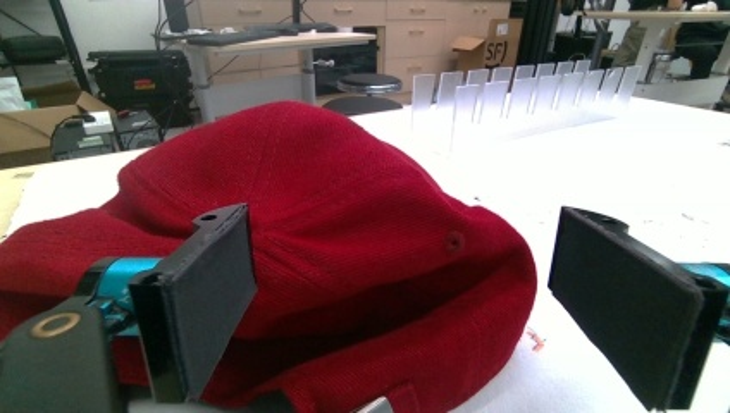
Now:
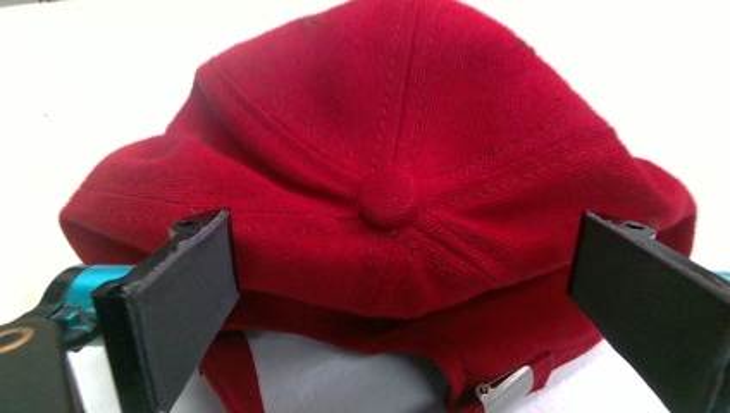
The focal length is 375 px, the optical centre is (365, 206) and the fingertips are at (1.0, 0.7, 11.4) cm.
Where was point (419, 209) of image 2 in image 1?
[255, 233]
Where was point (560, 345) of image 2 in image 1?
[416, 372]
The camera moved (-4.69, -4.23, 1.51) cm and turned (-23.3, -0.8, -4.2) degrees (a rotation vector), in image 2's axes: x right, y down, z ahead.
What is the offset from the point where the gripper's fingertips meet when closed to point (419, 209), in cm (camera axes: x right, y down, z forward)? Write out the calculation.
Match in image 1: (255, 233)
Lens distortion: small
With the camera's turn undone = (255, 233) rotated by (23.3, 0.8, 4.2) degrees = (258, 67)
Shift in x = 258 - 419 = -161 px
Pixels from centre = 258 - 365 = -107 px
Depth = (focal length * move right - pixels from centre * move ahead) / shift = (375 * (-4.69) - (-107) * 1.51) / (-161) = (-1758.75 - (-161.57)) / (-161) = -1597.18 / (-161) = 9.9 cm
Right of the camera = (x - centre x) * depth / focal length = (419 - 365) * 9.9 / 375 = 1.4 cm
Down from the camera = (y - centre y) * depth / focal length = (209 - 206) * 9.9 / 375 = 0.1 cm
From the fingertips = (right, down, depth) - fingertips = (1.4, 0.1, 9.9) - (1.0, 0.7, 11.4) = (0.4, -0.6, -1.5) cm
Between the fingers? maybe
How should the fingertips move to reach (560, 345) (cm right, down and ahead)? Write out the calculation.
Match in image 1: (416, 372)
Lens distortion: small
With the camera's turn undone = (416, 372) rotated by (23.3, 0.8, 4.2) degrees = (411, 213)
Shift in x = 411 - 560 = -149 px
Pixels from centre = 411 - 365 = 46 px
Depth = (focal length * move right - pixels from centre * move ahead) / shift = (375 * (-4.69) - 46 * 1.51) / (-149) = (-1758.75 - 69.46) / (-149) = -1828.21 / (-149) = 12.3 cm
Right of the camera = (x - centre x) * depth / focal length = (560 - 365) * 12.3 / 375 = 6.4 cm
Down from the camera = (y - centre y) * depth / focal length = (345 - 206) * 12.3 / 375 = 4.6 cm
From the fingertips = (right, down, depth) - fingertips = (6.4, 4.6, 12.3) - (1.0, 0.7, 11.4) = (5.4, 3.9, 0.9) cm
Between the fingers? no
